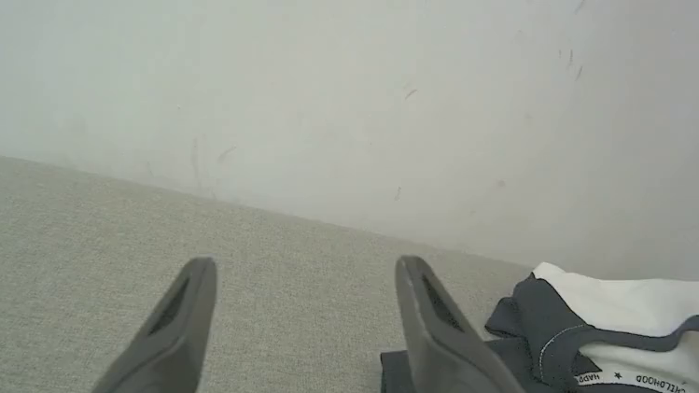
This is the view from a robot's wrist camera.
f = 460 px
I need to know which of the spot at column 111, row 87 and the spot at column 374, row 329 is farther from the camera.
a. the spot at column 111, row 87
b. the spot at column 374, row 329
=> a.
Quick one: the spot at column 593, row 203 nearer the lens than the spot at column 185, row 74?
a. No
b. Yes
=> a.
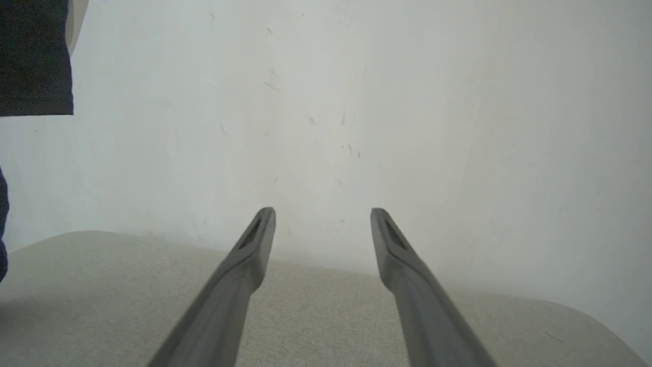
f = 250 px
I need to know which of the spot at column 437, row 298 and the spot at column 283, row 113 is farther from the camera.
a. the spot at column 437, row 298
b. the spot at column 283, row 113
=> b.
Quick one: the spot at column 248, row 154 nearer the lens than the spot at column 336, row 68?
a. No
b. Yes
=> a.
